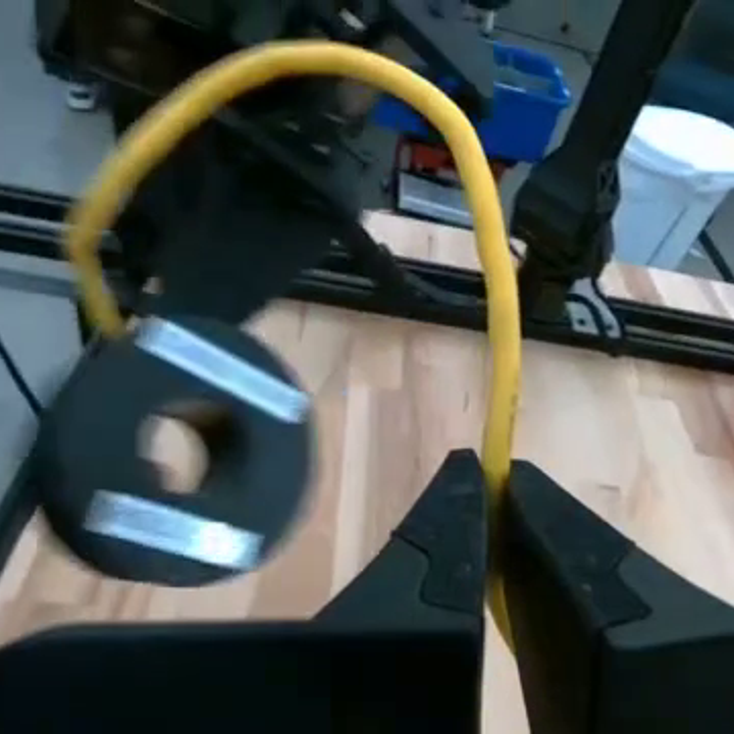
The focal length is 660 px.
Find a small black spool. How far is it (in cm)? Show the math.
Location: (158, 537)
Opposite edges: (175, 319), (175, 584)
Size in pixels = 584 − 319 = 265 px
Actual size ≈ 6.5 cm
Depth = focal length × actual size ÷ size in pixels = 660 × 6.5 ÷ 265 = 16.2 cm
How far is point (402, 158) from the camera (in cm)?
220.2
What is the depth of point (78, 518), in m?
0.146
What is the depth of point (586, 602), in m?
0.063
